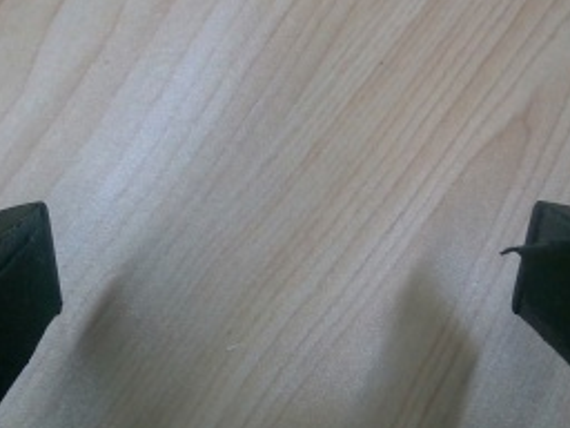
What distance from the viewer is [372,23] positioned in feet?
0.45

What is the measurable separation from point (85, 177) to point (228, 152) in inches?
1.37

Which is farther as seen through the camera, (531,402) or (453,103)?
(453,103)

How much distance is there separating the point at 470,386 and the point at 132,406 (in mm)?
72

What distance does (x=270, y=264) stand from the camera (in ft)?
0.36

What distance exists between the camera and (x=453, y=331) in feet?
0.36

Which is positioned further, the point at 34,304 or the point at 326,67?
the point at 326,67

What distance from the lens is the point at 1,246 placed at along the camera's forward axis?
2.77 inches

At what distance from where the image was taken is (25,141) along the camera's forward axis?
11.5cm

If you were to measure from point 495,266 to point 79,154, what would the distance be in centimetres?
10.2

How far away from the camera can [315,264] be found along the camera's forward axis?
111mm

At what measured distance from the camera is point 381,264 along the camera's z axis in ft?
0.37

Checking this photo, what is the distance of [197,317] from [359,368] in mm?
37

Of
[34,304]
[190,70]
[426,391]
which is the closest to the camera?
[34,304]

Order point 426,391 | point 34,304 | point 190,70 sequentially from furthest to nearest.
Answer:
1. point 190,70
2. point 426,391
3. point 34,304

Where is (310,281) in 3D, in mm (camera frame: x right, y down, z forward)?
(6, 15, 109)

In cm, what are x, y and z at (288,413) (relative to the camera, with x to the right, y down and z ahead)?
(0.1, 4.1, 9.9)

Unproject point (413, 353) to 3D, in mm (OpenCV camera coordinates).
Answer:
(28, 30, 106)

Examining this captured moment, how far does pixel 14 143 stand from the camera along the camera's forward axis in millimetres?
114

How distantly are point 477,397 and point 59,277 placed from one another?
0.311 feet

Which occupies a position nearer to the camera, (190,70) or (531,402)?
(531,402)

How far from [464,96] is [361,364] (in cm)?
7.4

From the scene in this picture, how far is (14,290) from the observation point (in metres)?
0.07
